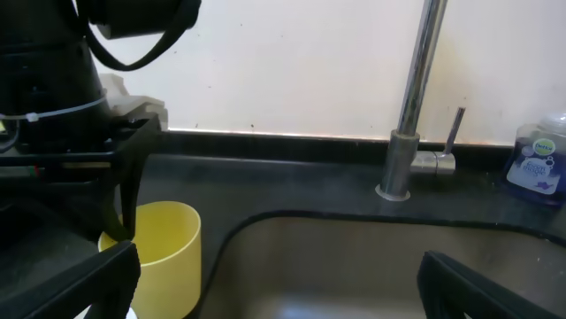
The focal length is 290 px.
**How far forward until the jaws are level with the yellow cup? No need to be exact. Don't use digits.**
One hundred twenty-seven millimetres

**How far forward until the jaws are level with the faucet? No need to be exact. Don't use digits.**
Two hundred sixty-six millimetres

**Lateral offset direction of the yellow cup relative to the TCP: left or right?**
Left

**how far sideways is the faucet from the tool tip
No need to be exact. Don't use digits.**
One hundred fifty-eight millimetres right

